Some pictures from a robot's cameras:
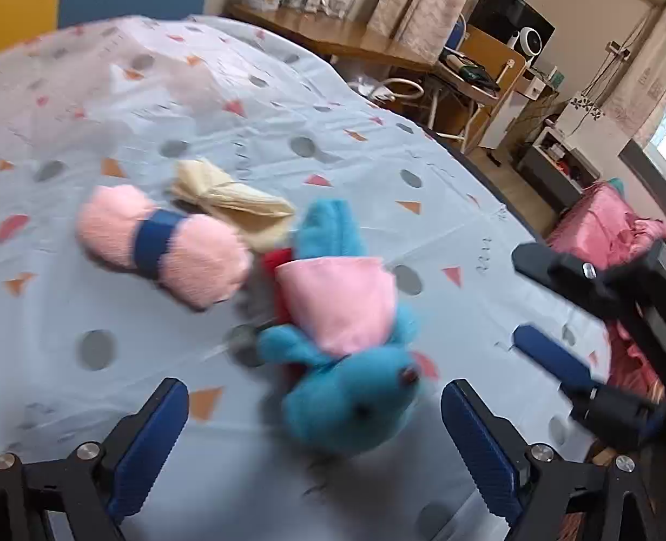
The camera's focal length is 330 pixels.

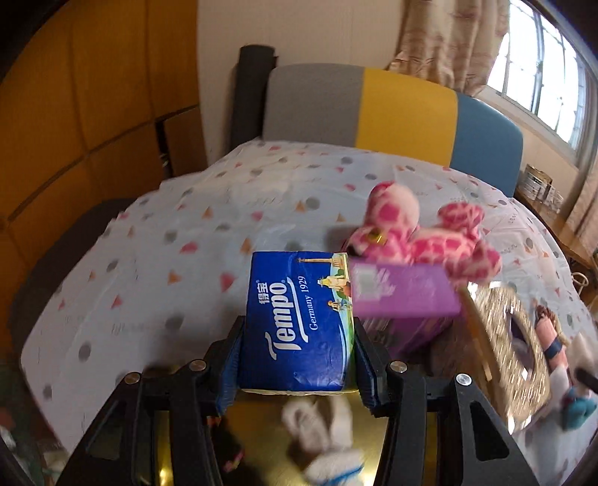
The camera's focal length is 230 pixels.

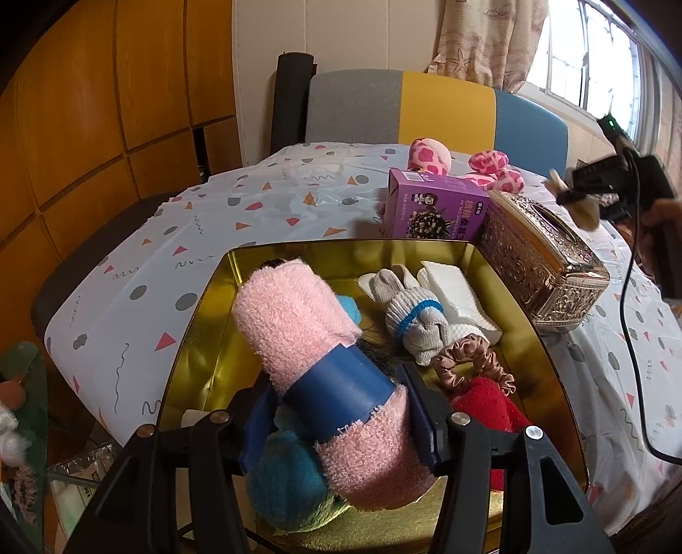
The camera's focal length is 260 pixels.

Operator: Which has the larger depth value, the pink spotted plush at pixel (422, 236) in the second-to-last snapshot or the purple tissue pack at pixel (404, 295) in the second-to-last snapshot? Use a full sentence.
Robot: Of the pink spotted plush at pixel (422, 236) in the second-to-last snapshot and the purple tissue pack at pixel (404, 295) in the second-to-last snapshot, the more remote from the camera is the pink spotted plush.
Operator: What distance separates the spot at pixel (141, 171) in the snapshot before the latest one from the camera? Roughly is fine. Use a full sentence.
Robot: The range from the camera to the spot at pixel (141, 171) in the snapshot before the latest one is 78 centimeters.
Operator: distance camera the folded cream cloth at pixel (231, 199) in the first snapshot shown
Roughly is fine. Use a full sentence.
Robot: The distance from the camera to the folded cream cloth at pixel (231, 199) in the first snapshot shown is 24 centimeters.
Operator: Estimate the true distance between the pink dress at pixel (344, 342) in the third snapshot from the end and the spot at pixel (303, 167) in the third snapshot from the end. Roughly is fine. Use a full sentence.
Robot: The pink dress at pixel (344, 342) in the third snapshot from the end and the spot at pixel (303, 167) in the third snapshot from the end sit about 22 centimeters from each other.
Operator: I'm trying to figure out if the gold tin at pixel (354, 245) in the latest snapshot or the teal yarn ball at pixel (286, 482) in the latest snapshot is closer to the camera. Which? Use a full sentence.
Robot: Between the gold tin at pixel (354, 245) in the latest snapshot and the teal yarn ball at pixel (286, 482) in the latest snapshot, the one closer to the camera is the teal yarn ball.
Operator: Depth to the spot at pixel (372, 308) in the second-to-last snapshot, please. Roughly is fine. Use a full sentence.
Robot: From where the picture was taken, the spot at pixel (372, 308) in the second-to-last snapshot is about 17 centimeters away.
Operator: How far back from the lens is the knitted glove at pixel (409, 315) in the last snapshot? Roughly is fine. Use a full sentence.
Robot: Relative to the camera, the knitted glove at pixel (409, 315) in the last snapshot sits at a depth of 20 centimeters.
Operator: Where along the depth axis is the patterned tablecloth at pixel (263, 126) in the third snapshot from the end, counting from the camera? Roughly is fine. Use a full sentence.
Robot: The z-distance from the camera to the patterned tablecloth at pixel (263, 126) in the third snapshot from the end is 34 centimeters.
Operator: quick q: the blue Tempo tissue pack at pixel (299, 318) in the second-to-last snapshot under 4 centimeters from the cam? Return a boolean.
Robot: false
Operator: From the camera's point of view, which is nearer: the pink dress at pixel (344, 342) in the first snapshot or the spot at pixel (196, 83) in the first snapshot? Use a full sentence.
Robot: In the depth comparison of the pink dress at pixel (344, 342) in the first snapshot and the spot at pixel (196, 83) in the first snapshot, the closer one is the pink dress at pixel (344, 342) in the first snapshot.
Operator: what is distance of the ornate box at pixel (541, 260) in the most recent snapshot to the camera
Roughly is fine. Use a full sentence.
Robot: The distance between the lens and the ornate box at pixel (541, 260) in the most recent snapshot is 19 centimeters.
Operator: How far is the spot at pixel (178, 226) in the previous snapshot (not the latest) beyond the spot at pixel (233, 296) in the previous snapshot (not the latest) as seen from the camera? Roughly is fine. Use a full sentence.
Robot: Measured from the camera, the spot at pixel (178, 226) in the previous snapshot (not the latest) sits behind the spot at pixel (233, 296) in the previous snapshot (not the latest) by 10 centimeters.
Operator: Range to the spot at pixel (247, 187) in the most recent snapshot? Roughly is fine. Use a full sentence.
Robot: Along the camera's viewing axis, the spot at pixel (247, 187) in the most recent snapshot is 53 centimeters out.
